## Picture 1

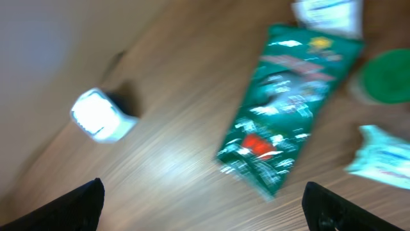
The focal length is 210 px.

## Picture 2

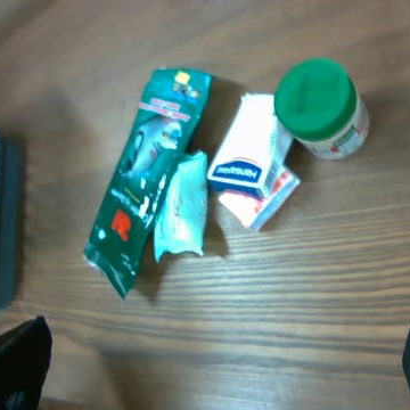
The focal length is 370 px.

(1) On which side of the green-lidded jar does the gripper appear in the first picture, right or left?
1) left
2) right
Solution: 1
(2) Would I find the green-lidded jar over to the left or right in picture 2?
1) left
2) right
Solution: 2
